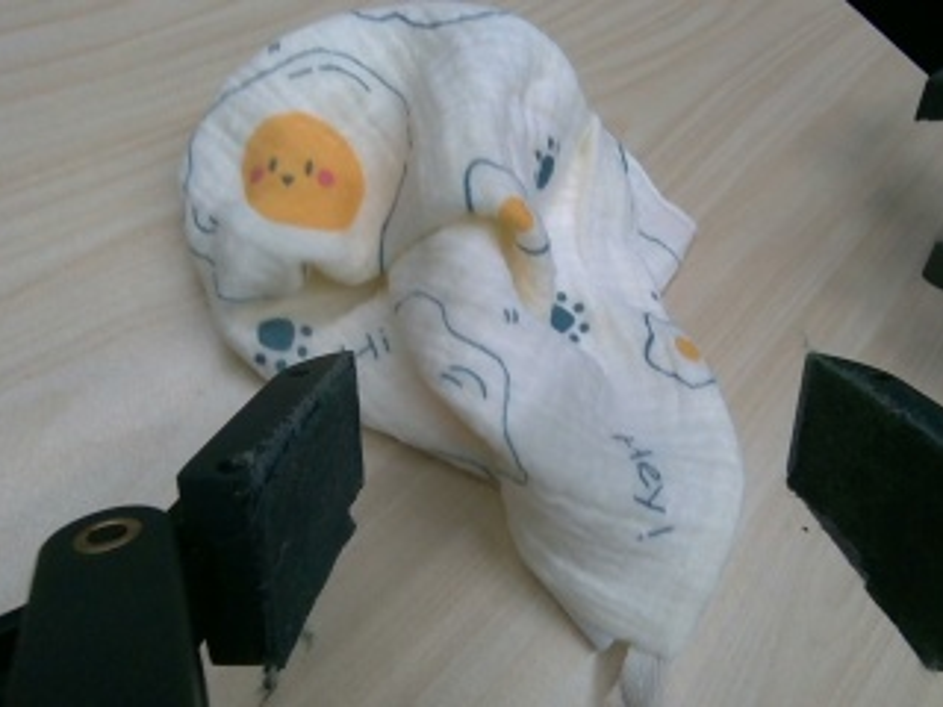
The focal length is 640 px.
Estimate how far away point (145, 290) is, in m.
0.169
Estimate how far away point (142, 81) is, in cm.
19.6
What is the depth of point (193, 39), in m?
0.209
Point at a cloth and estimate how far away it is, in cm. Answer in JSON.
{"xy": [487, 310], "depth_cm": 14.6}
